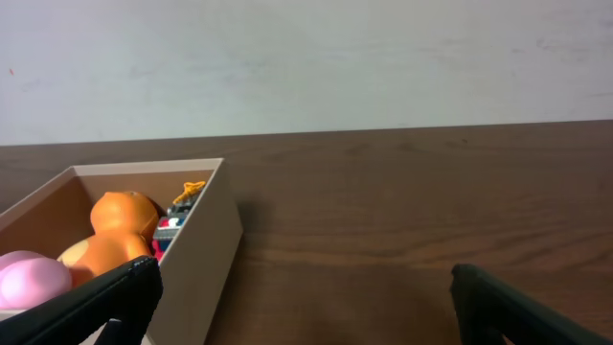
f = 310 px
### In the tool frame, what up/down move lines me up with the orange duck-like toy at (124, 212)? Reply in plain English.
The TCP, moving up or down in gripper coordinates to center on the orange duck-like toy at (124, 212), needs to go 10.0 cm down.

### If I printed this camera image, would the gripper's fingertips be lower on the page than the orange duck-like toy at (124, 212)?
Yes.

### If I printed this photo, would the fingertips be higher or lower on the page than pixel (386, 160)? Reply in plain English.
The fingertips are lower in the photo.

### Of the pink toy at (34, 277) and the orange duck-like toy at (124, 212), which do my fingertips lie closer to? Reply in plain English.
Comparing distances from the fingertips to the pink toy at (34, 277) and to the orange duck-like toy at (124, 212), the shorter one belongs to the pink toy.

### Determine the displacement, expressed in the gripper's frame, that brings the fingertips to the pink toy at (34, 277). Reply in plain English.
The fingertips will meet the pink toy at (34, 277) after a gripper-frame move of 19.3 cm left, 9.0 cm down and 9.6 cm forward.

